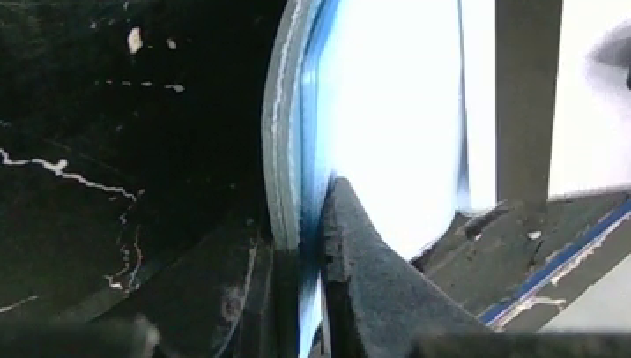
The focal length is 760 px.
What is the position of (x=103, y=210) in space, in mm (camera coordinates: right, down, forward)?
(-35, 5, 127)

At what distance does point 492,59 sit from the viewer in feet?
0.496

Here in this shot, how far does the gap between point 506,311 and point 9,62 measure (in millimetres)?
254

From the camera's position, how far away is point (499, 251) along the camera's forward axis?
0.900 feet

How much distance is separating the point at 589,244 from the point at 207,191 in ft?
0.789

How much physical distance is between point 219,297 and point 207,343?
1.4 centimetres

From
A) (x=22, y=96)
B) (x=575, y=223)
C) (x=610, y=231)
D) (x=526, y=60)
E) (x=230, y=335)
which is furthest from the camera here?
(x=610, y=231)

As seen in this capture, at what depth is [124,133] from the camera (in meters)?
0.119

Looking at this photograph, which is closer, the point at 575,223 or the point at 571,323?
the point at 575,223

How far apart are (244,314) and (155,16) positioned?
4.8cm

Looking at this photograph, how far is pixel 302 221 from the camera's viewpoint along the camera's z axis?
12.0cm

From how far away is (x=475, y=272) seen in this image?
27.0 centimetres

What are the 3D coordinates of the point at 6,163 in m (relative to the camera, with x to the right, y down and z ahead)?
(-0.044, -0.002, 0.108)

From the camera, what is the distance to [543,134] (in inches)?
6.44

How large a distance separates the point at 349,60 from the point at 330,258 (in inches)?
1.69

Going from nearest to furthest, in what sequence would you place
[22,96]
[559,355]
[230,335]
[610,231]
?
[559,355] → [230,335] → [22,96] → [610,231]

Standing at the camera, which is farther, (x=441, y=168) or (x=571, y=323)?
(x=571, y=323)

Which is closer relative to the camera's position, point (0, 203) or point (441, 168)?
point (0, 203)

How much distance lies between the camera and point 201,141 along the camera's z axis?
132 millimetres

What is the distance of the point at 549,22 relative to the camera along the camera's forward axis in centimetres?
14.3

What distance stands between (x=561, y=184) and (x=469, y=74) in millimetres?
38

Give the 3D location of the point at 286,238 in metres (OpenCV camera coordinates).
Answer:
(-0.004, 0.009, 0.117)

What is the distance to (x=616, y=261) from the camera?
393mm
